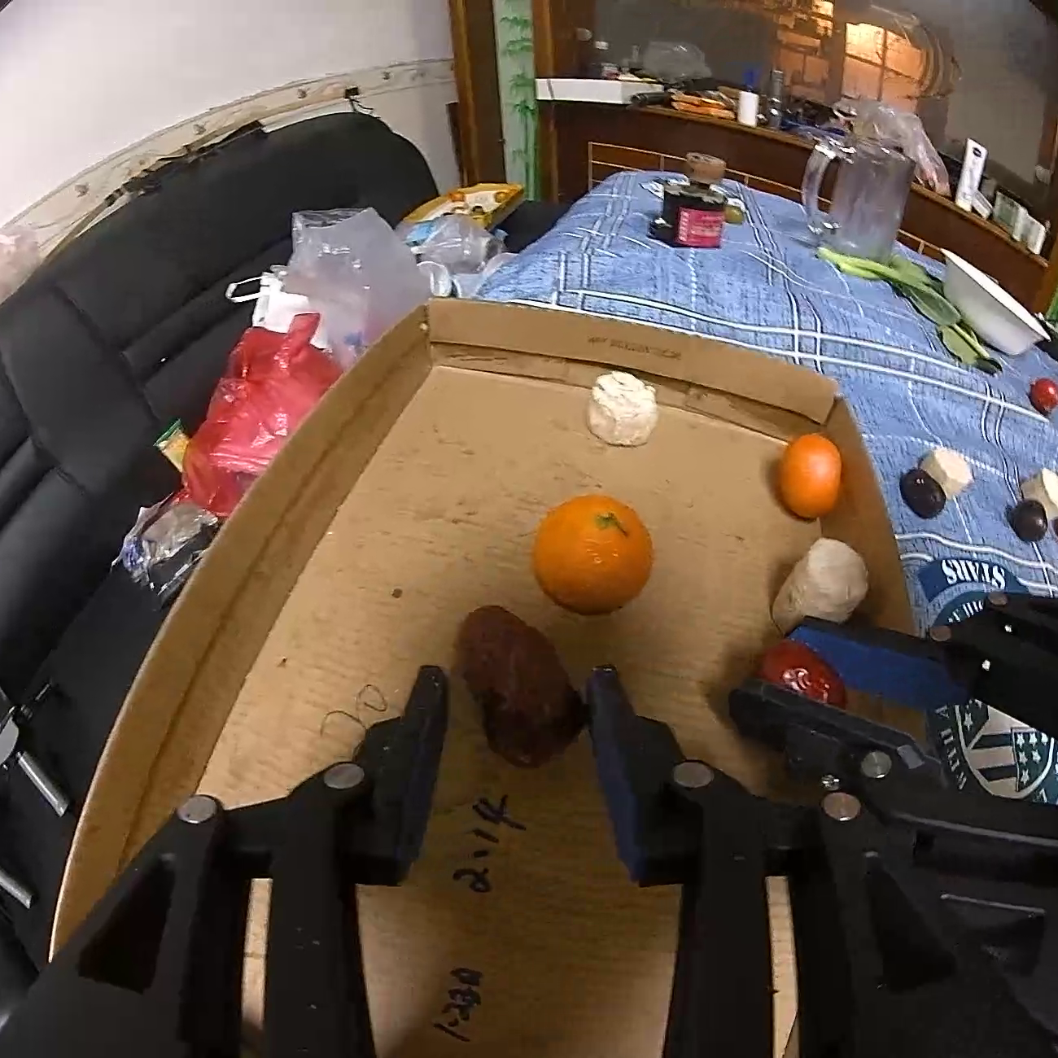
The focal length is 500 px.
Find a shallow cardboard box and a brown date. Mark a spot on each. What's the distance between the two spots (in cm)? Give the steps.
Shallow cardboard box: at (359, 456), depth ~ 19.3 cm
Brown date: at (518, 697), depth ~ 11.4 cm
Gap across the image ~ 9.6 cm
Depth gap = 19.3 - 11.4 = 7.9 cm
Total distance = sqrt(gap across the image**2 + depth gap**2) = sqrt(9.6**2 + 7.9**2) = 12.4 cm
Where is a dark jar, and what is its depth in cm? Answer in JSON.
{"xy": [694, 208], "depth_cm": 33.2}
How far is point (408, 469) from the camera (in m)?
0.198
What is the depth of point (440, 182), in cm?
123.3
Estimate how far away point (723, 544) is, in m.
0.178
